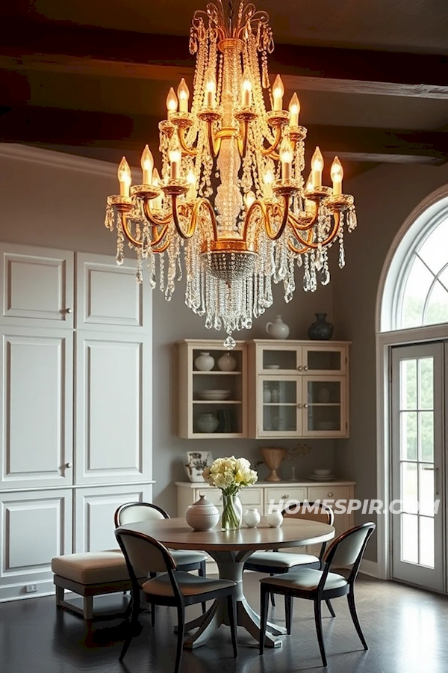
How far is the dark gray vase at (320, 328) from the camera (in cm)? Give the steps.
Endpoints: (321, 312), (320, 340)
Real size ≈ 25.5 cm
Size in pixels = √((321 − 320)² + (340 − 312)²) = 28 px
Focal length ≈ 820 px
Distance from the camera = focal length × real size / size in pixels = 820 × 25.5 / 28 = 746.8 cm
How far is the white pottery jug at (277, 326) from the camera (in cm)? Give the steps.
Endpoints: (272, 321), (286, 339)
Real size ≈ 20.6 cm
Size in pixels = √((286 − 272)² + (339 − 321)²) = 23 px
Distance from the camera = focal length × real size / size in pixels = 820 × 20.6 / 23 = 734.4 cm
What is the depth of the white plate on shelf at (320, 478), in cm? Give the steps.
Endpoints: (309, 477), (335, 478)
Real size ≈ 23.4 cm
Size in pixels = √((335 − 309)² + (478 − 477)²) = 26 px
Distance from the camera = focal length × real size / size in pixels = 820 × 23.4 / 26 = 738.0 cm
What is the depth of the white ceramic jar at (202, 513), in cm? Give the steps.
Endpoints: (190, 527), (214, 505)
Real size ≈ 19.5 cm
Size in pixels = √((214 − 190)² + (527 − 505)²) = 33 px
Distance from the camera = focal length × real size / size in pixels = 820 × 19.5 / 33 = 484.5 cm
